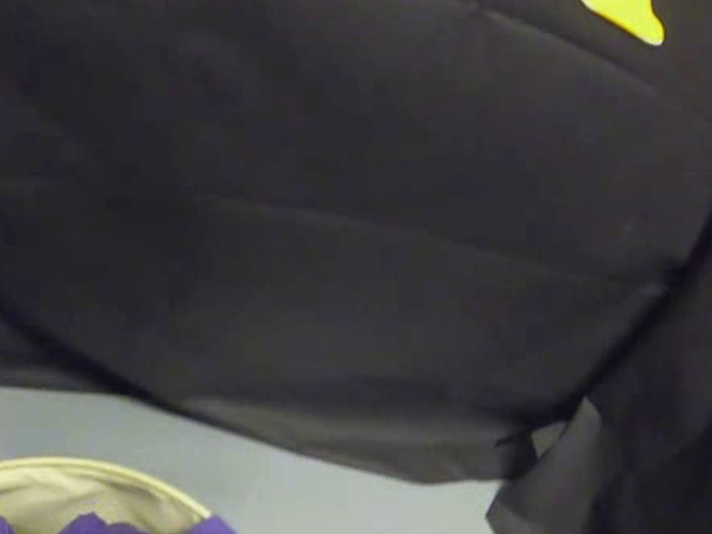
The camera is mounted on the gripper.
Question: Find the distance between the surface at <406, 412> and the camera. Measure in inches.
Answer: approx. 38.4 in

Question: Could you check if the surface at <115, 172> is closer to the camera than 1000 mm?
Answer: yep

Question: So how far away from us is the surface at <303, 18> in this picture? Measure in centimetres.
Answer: approx. 49.4 cm

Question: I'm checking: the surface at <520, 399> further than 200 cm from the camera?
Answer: nope

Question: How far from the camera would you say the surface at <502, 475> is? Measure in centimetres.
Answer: approx. 108.7 cm

